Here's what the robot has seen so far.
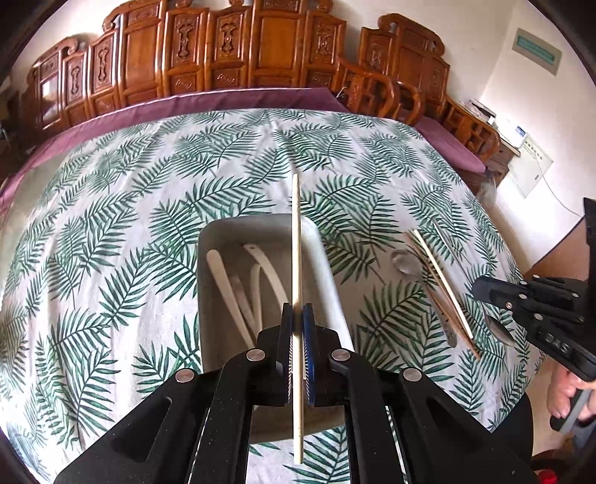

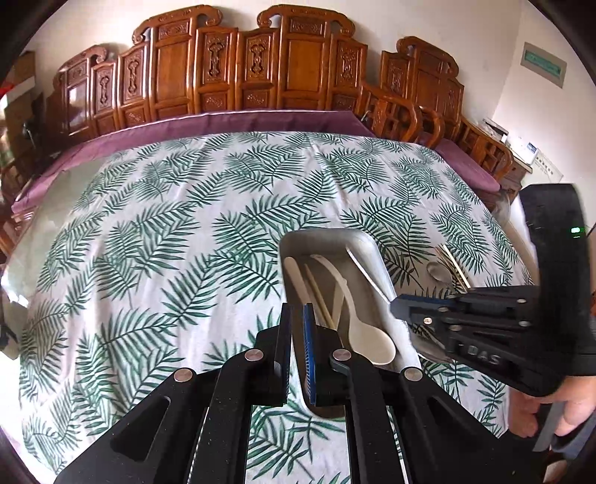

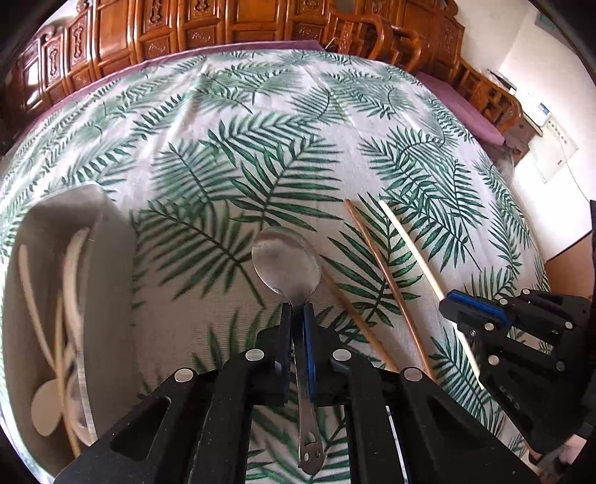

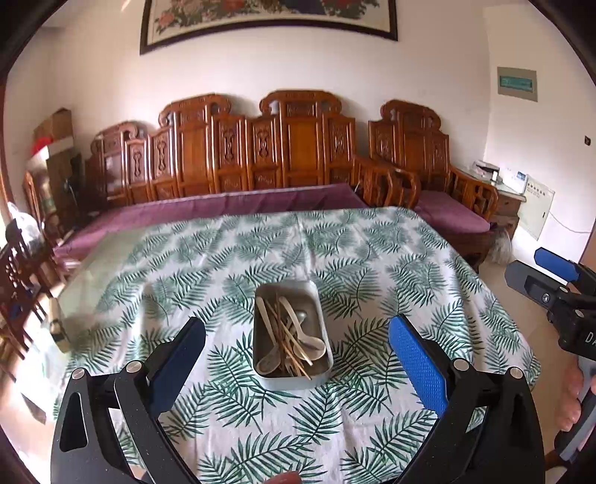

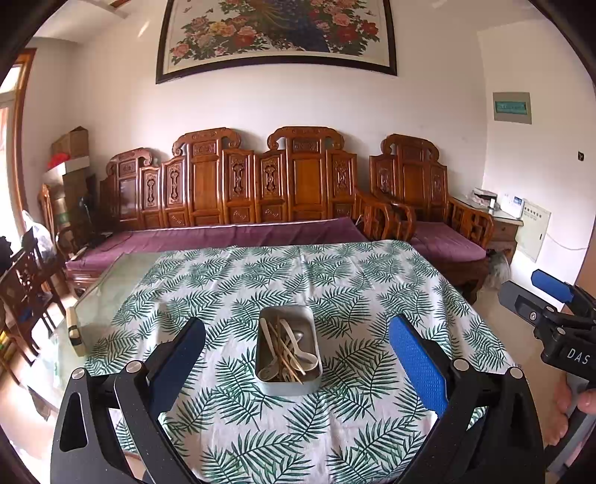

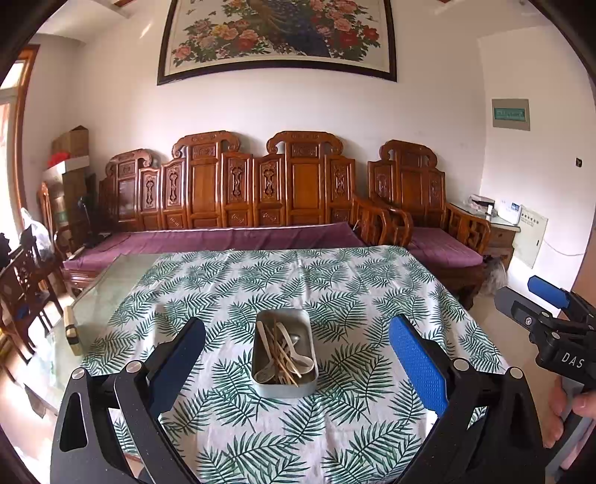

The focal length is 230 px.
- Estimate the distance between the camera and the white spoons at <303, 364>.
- From where the picture was taken, the white spoons at <303, 364> are about 42.6 cm away.
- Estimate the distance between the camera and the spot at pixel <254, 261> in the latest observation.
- The spot at pixel <254, 261> in the latest observation has a depth from the camera of 85.1 cm.
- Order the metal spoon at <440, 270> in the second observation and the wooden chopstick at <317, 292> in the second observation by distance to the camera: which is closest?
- Measured from the camera, the closer of the metal spoon at <440, 270> in the second observation and the wooden chopstick at <317, 292> in the second observation is the wooden chopstick.
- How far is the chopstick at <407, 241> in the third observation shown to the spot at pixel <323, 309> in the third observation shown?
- The distance separating the chopstick at <407, 241> in the third observation shown and the spot at pixel <323, 309> in the third observation shown is roughly 9.1 cm.
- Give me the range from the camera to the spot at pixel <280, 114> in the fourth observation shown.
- The range from the camera to the spot at pixel <280, 114> in the fourth observation shown is 124.2 cm.
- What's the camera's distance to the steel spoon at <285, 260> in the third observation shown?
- The depth of the steel spoon at <285, 260> in the third observation shown is 14.4 cm.
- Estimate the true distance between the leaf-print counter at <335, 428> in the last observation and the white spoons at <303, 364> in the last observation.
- Going straight from the leaf-print counter at <335, 428> in the last observation to the white spoons at <303, 364> in the last observation covers 15.2 cm.
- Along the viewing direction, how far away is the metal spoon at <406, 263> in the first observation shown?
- The estimated depth of the metal spoon at <406, 263> in the first observation shown from the camera is 30.2 cm.
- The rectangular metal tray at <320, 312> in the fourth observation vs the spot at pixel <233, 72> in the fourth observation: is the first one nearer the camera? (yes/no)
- Yes.
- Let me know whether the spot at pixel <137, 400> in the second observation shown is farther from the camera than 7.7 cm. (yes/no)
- Yes.
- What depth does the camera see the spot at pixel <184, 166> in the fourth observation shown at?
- The depth at the spot at pixel <184, 166> in the fourth observation shown is 130.3 cm.
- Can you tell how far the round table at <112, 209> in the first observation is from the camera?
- The camera sees the round table at <112, 209> in the first observation at a depth of 27.5 cm.
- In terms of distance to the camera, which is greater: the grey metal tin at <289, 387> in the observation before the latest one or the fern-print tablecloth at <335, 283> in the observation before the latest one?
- Between the grey metal tin at <289, 387> in the observation before the latest one and the fern-print tablecloth at <335, 283> in the observation before the latest one, the more distant from the lens is the fern-print tablecloth.
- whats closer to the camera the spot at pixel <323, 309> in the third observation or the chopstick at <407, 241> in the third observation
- From the camera's viewpoint, the closer of the spot at pixel <323, 309> in the third observation and the chopstick at <407, 241> in the third observation is the spot at pixel <323, 309> in the third observation.
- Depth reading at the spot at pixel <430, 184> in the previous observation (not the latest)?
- The distance from the camera to the spot at pixel <430, 184> in the previous observation (not the latest) is 151.7 cm.
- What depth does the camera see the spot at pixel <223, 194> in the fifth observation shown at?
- From the look of it, the spot at pixel <223, 194> in the fifth observation shown is 147.5 cm from the camera.
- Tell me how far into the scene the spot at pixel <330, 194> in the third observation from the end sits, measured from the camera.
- The spot at pixel <330, 194> in the third observation from the end has a depth from the camera of 128.7 cm.
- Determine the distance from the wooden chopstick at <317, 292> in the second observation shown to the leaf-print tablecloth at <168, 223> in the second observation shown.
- Measured in 3D, the distance from the wooden chopstick at <317, 292> in the second observation shown to the leaf-print tablecloth at <168, 223> in the second observation shown is 26.0 cm.
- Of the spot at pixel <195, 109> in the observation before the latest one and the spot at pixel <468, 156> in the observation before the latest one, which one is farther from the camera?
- Of the spot at pixel <468, 156> in the observation before the latest one and the spot at pixel <195, 109> in the observation before the latest one, the one with the larger depth is the spot at pixel <468, 156> in the observation before the latest one.
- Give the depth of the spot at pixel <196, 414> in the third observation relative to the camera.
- The spot at pixel <196, 414> in the third observation appears at a camera distance of 5.7 cm.
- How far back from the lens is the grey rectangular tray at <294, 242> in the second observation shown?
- Relative to the camera, the grey rectangular tray at <294, 242> in the second observation shown sits at a depth of 28.1 cm.
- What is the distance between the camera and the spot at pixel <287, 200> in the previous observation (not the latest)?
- The spot at pixel <287, 200> in the previous observation (not the latest) appears at a camera distance of 151.0 cm.
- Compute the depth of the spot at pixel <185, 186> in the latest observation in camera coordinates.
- In camera coordinates, the spot at pixel <185, 186> in the latest observation has a depth of 144.5 cm.
